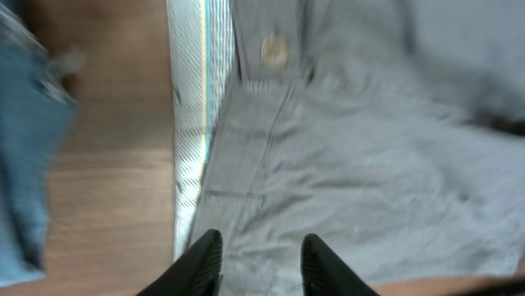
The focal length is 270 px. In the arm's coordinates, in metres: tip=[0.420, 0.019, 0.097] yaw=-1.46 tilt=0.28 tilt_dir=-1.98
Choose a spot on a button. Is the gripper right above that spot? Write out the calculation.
Button: at (274, 48)
Spot straight below the gripper: (224, 112)
Error right in the picture ≈ 0.034 m
Error up in the picture ≈ 0.040 m
Picture right, in the arm's axes = (cos(yaw), sin(yaw)) = (cos(-1.46), sin(-1.46)) = (0.111, -0.994)
Picture up, in the arm's axes = (-sin(yaw), cos(yaw)) = (0.994, 0.111)
Move = error right * picture right + error up * picture up = 0.034 * (0.111, -0.994) + 0.040 * (0.994, 0.111) = (0.044, -0.029) m
Goal = tip + move = (0.420, 0.019) + (0.044, -0.029) = (0.464, -0.010) m
Length of the move = sqrt(0.044^2 + (-0.029)^2) = 0.053 m
Lined up (within 0.02 m)? 0.053 >= 0.02, so no
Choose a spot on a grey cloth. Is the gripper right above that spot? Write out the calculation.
Grey cloth: at (367, 156)
Spot straight below the gripper: (224, 112)
Error right in the picture ≈ 0.125 m
Error up in the picture ≈ -0.059 m
Picture right, in the arm's axes = (cos(yaw), sin(yaw)) = (cos(-1.46), sin(-1.46)) = (0.111, -0.994)
Picture up, in the arm's axes = (-sin(yaw), cos(yaw)) = (0.994, 0.111)
Move = error right * picture right + error up * picture up = 0.125 * (0.111, -0.994) + (-0.059) * (0.994, 0.111) = (-0.045, -0.131) m
Goal = tip + move = (0.420, 0.019) + (-0.045, -0.131) = (0.375, -0.112) m
Length of the move = sqrt((-0.045)^2 + (-0.131)^2) = 0.139 m
Lined up (within 0.02 m)? 0.139 >= 0.02, so no
